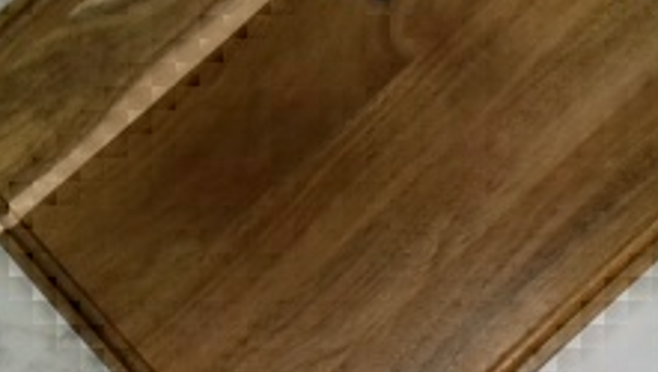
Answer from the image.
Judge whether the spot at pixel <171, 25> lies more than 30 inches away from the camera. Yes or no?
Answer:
No
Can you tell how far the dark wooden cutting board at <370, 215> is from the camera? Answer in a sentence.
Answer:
The depth of the dark wooden cutting board at <370, 215> is 17.6 inches.
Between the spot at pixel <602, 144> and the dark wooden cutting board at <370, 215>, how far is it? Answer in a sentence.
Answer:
The distance from the dark wooden cutting board at <370, 215> to the spot at pixel <602, 144> is 4.7 inches.
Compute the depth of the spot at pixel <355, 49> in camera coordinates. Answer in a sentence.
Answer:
Along the camera's viewing axis, the spot at pixel <355, 49> is 18.2 inches out.
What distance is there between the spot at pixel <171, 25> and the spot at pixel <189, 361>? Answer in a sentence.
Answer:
Measured in 3D, the distance from the spot at pixel <171, 25> to the spot at pixel <189, 361> is 6.7 inches.
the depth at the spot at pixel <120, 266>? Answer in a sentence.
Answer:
The camera's distance to the spot at pixel <120, 266> comes out to 17.8 inches.
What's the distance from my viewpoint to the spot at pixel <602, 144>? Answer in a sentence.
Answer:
The spot at pixel <602, 144> lies at roughly 17.7 inches from the camera.
